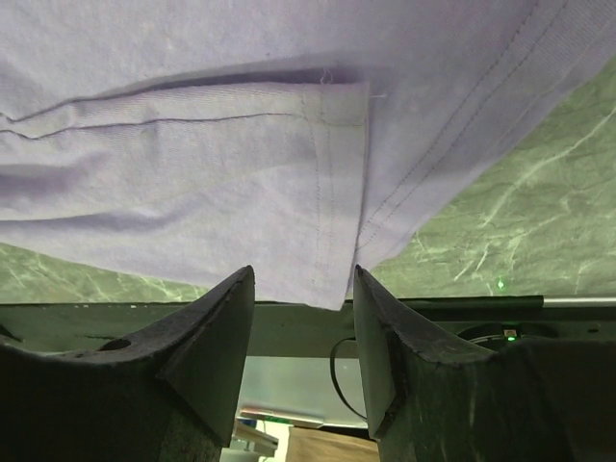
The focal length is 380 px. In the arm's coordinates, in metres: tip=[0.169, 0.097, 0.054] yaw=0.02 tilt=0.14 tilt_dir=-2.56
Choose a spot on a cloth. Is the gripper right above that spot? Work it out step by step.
Cloth: pixel (463, 76)
Where the gripper would land: (316, 192)
Gap right in the image ~ 0.049 m
Gap up in the image ~ 0.061 m
Image right, in the arm's axes = (cos(yaw), sin(yaw)) = (cos(0.02), sin(0.02)) = (1.000, 0.020)
Image up, in the arm's axes = (-sin(yaw), cos(yaw)) = (-0.020, 1.000)
Move = gap right * image right + gap up * image up = 0.049 * (1.000, 0.020) + 0.061 * (-0.020, 1.000) = (0.048, 0.062) m
Goal = tip + move = (0.169, 0.097) + (0.048, 0.062) = (0.217, 0.159) m
Distance to move = sqrt(0.048**2 + 0.062**2) = 0.078 m
Lined up (within 0.02 m)? 0.078 >= 0.02, so no
